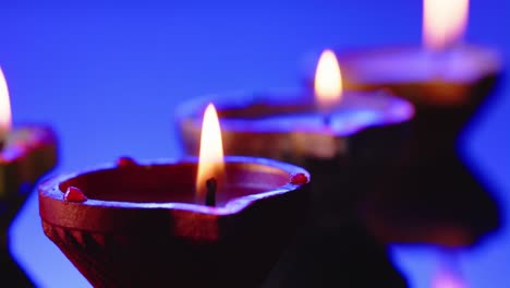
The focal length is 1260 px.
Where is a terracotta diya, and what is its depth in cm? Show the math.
Location: (312, 135)
Edge pixels: (177, 111), (399, 151)
Size in the image = sqrt((399 - 177)^2 + (151 - 111)^2) = 226 px
Real size: about 6.8 cm
Distance from the camera = focal length * real size / size in the image = 1260 * 6.8 / 226 = 37.9 cm
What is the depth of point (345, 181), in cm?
37.3
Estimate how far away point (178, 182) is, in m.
0.345
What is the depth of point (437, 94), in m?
0.467
